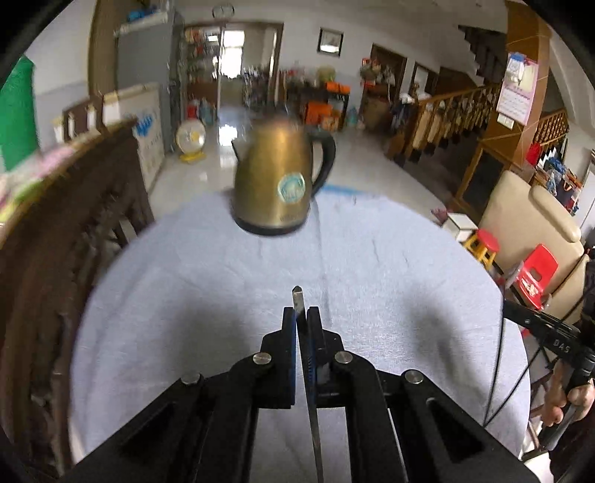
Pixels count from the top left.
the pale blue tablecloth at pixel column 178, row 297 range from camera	32 cm
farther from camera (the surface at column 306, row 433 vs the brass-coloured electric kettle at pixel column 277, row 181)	The brass-coloured electric kettle at pixel column 277, row 181
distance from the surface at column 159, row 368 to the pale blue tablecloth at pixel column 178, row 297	12 cm
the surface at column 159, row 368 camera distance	24 cm
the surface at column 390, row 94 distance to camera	363 cm
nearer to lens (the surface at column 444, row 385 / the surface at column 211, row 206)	The surface at column 444, row 385
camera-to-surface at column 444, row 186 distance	213 cm
